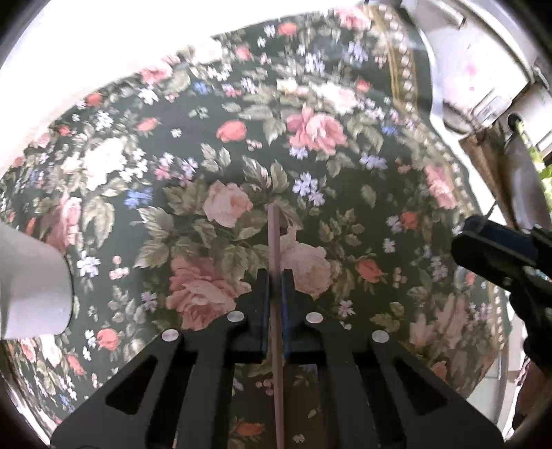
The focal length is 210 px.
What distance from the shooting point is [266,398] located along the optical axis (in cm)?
10.9

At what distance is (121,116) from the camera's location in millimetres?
162

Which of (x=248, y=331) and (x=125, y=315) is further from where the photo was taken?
(x=125, y=315)

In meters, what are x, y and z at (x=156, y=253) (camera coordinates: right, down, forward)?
(-0.084, 0.022, 0.131)

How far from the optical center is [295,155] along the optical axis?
166 millimetres

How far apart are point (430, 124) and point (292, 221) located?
27.1cm

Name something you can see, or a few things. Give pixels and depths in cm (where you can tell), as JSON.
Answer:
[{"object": "white cup", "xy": [31, 287]}, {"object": "floral tablecloth", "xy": [311, 138], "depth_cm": 17.5}]

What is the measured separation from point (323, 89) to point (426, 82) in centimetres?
15.1

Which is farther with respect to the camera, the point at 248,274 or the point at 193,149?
the point at 193,149

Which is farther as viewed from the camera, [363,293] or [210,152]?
[210,152]

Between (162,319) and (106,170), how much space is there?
0.459 ft

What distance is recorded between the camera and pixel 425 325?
0.13m

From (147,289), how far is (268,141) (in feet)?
0.49

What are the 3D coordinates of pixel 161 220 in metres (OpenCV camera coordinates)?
(-0.084, -0.002, 0.139)

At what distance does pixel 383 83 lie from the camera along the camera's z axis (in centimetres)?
20.8

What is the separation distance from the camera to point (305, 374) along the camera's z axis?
0.12 metres

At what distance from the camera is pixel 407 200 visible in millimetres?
164

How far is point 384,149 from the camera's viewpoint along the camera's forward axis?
184 millimetres
